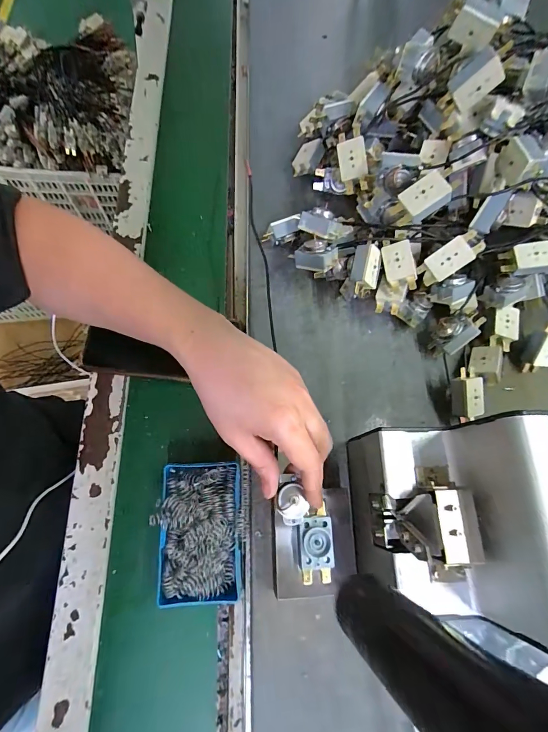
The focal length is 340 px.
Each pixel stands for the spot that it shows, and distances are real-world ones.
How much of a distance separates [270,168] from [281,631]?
0.517m

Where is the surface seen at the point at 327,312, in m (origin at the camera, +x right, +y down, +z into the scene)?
(0.060, -0.060, 0.381)

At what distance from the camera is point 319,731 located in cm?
26.2

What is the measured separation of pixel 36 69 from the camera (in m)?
0.803

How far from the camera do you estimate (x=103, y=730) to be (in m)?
0.271

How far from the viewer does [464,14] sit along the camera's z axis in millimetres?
321

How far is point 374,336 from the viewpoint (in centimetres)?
37.9

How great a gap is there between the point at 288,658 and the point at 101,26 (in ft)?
4.187

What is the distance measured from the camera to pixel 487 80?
0.301 m

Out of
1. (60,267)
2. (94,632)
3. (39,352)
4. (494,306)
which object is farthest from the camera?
(39,352)

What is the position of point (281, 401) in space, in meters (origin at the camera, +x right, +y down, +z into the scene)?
(0.005, 0.024, 0.229)

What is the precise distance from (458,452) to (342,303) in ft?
0.646

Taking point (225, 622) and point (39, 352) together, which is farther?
point (39, 352)

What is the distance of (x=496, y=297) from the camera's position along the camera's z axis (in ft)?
1.181

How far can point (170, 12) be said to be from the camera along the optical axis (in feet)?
1.744

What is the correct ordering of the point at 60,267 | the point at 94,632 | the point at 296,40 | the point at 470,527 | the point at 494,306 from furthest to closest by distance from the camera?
the point at 296,40 > the point at 494,306 > the point at 94,632 > the point at 60,267 > the point at 470,527

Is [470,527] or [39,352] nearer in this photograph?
[470,527]

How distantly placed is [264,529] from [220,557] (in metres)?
0.043

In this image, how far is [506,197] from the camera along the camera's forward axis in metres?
0.312

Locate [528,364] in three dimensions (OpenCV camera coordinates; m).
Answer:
(0.280, -0.002, 0.373)

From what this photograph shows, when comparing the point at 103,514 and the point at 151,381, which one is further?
the point at 151,381

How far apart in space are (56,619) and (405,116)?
62.5 cm

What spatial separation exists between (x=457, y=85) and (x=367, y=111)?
8.0 cm
